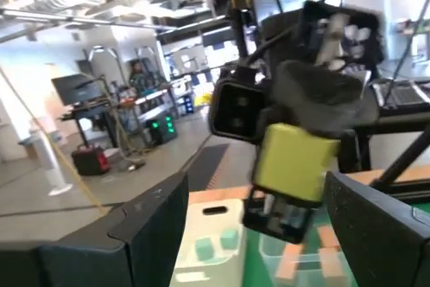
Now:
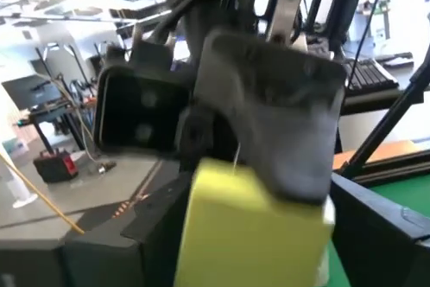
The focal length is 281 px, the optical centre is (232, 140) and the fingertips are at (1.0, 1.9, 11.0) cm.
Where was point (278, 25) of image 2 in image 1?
[325, 56]
